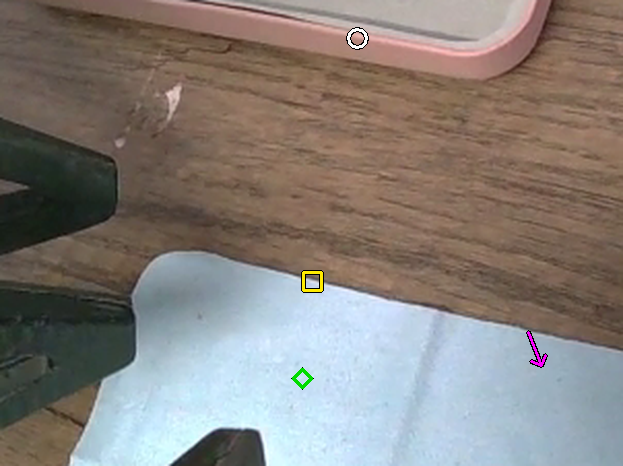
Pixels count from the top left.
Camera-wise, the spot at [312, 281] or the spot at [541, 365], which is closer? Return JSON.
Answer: {"answer": "spot at [541, 365]"}
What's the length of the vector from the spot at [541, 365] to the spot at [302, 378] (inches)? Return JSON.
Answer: {"answer_in": 2.1}
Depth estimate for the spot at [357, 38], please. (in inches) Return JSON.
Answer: {"answer_in": 7.4}
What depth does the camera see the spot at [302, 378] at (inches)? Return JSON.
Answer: {"answer_in": 7.3}
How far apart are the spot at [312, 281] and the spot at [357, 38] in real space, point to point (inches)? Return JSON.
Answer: {"answer_in": 2.3}
